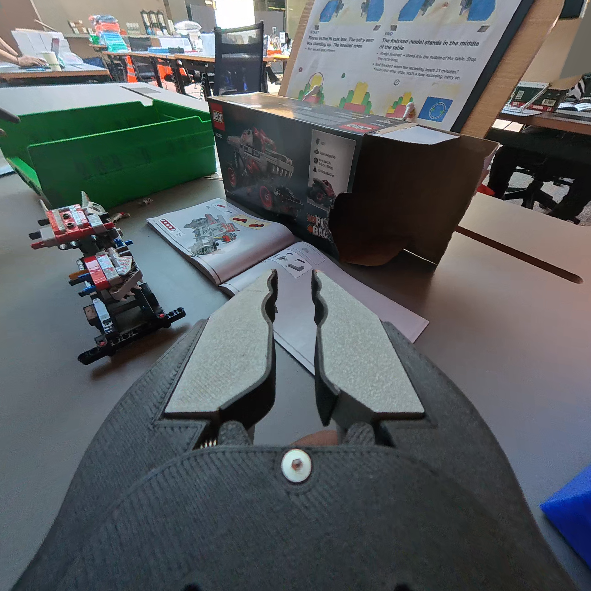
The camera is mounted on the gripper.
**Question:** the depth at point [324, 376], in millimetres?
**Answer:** Point [324, 376] sits about 73 millimetres away.

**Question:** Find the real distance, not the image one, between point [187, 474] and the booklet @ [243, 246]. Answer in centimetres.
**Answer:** Somewhere around 28.2 centimetres.

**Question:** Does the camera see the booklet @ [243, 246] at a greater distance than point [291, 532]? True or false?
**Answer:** true

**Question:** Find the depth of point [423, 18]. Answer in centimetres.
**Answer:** 29.6 centimetres or so.

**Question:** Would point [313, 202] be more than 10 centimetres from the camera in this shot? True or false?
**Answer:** true

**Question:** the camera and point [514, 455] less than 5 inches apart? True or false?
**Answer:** false

